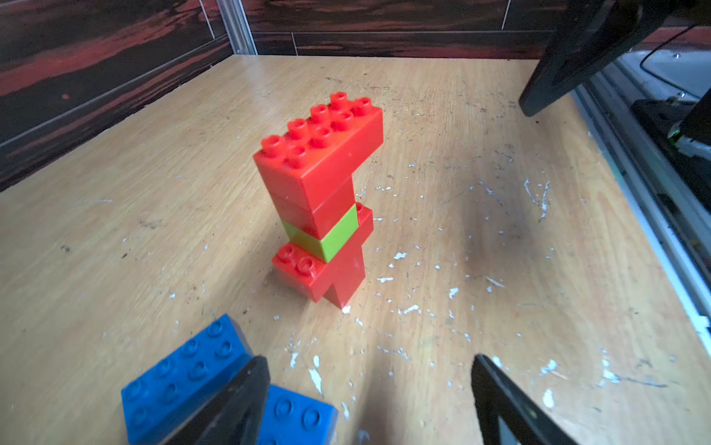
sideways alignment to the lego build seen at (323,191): Left: 0.02 metres.
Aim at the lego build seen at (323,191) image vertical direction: Up.
